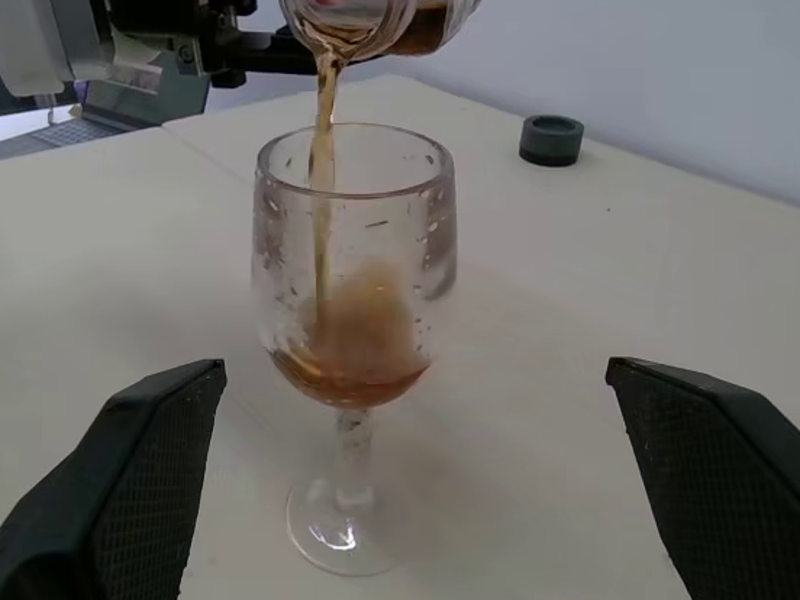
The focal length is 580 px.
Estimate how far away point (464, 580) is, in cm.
25.9
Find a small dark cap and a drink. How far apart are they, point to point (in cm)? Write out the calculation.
Small dark cap: pixel (551, 139), depth ~ 61.2 cm
Drink: pixel (347, 358), depth ~ 18.8 cm
Gap in the image plane ~ 29.7 cm
Depth gap = 61.2 - 18.8 = 42.4 cm
Total distance = sqrt(gap in the image plane**2 + depth gap**2) = sqrt(29.7**2 + 42.4**2) = 51.8 cm
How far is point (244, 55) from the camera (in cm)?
20.7
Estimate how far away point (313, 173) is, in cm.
19.6
